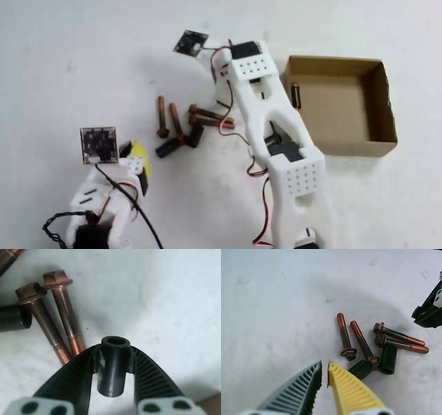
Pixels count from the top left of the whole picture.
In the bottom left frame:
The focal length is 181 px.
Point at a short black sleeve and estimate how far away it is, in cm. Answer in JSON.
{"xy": [112, 368], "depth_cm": 11.2}
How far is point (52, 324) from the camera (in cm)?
13.1
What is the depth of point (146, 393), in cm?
8.4
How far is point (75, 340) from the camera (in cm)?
13.6
